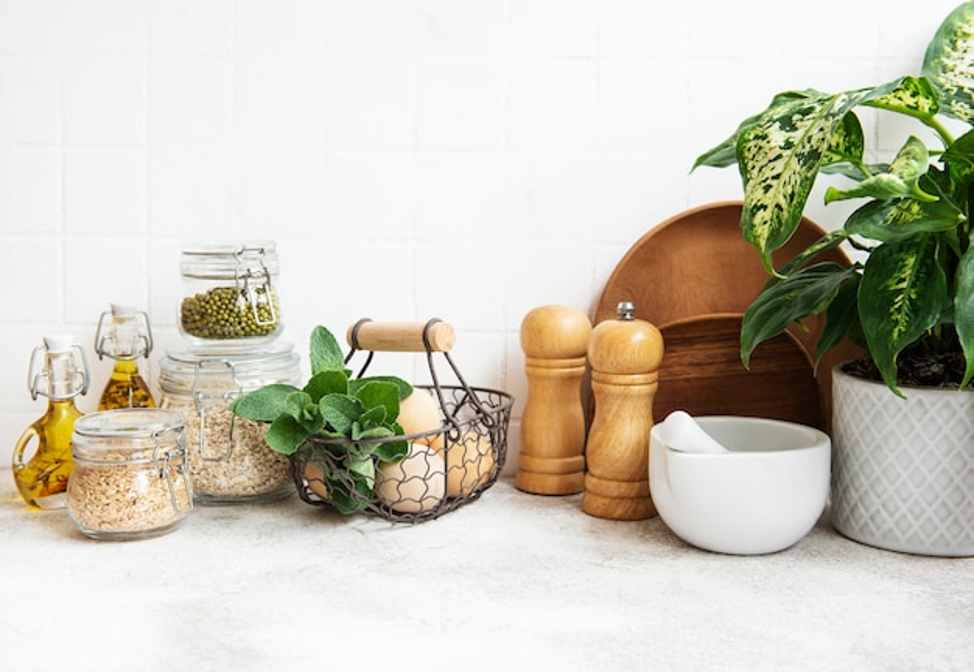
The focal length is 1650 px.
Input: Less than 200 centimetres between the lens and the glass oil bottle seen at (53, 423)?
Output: yes
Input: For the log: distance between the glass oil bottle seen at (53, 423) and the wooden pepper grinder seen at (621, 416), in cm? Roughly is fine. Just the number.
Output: 47
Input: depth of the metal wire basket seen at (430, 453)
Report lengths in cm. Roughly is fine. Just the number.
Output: 131
